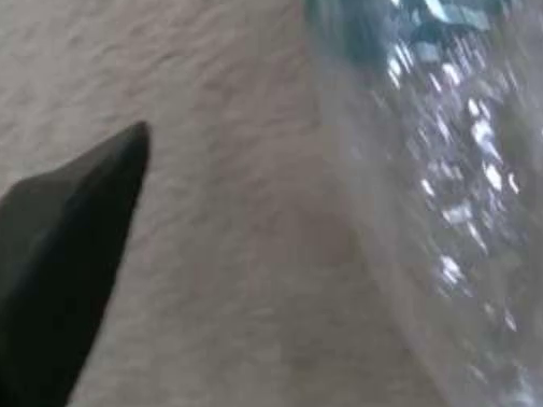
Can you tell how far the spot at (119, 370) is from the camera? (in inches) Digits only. 5.7
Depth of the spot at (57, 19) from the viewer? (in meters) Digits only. 0.154
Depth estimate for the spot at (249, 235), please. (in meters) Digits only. 0.150
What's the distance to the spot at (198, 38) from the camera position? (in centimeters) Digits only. 15.5
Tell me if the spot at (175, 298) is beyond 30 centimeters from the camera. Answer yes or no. no
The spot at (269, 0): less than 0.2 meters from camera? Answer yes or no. yes
